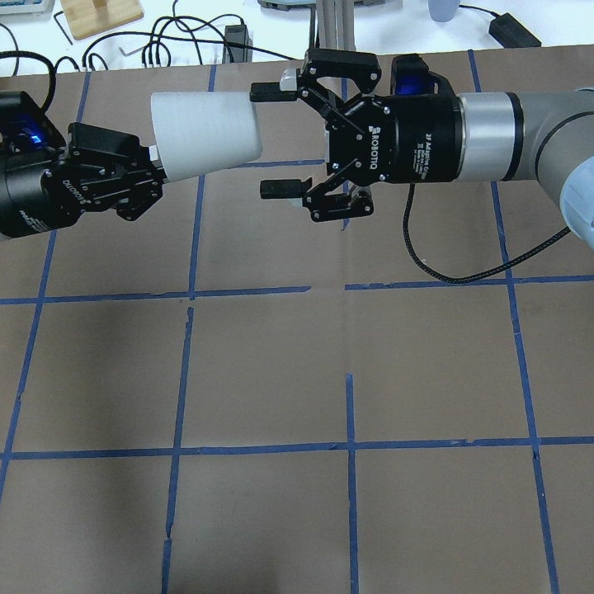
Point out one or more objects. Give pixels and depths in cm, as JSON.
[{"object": "wooden board", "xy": [85, 18], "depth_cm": 126.2}, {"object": "blue cup on desk", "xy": [441, 11], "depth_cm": 118.7}, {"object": "black power adapter", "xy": [511, 33], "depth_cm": 115.3}]
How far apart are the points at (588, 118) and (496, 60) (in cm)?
68.6
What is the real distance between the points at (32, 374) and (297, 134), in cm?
57.5
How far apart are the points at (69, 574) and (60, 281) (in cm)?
42.9
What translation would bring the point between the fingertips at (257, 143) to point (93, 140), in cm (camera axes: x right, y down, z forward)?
-13.9, 0.0, -0.9
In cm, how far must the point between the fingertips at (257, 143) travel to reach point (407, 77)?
15.4
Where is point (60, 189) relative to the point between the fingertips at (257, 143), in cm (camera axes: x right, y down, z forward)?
-18.2, 3.6, 2.4
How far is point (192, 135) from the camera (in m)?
0.478
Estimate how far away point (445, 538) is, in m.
0.731
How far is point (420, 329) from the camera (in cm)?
84.7
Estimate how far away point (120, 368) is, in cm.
85.0
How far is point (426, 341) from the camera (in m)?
0.840
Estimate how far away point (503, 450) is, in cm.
77.1
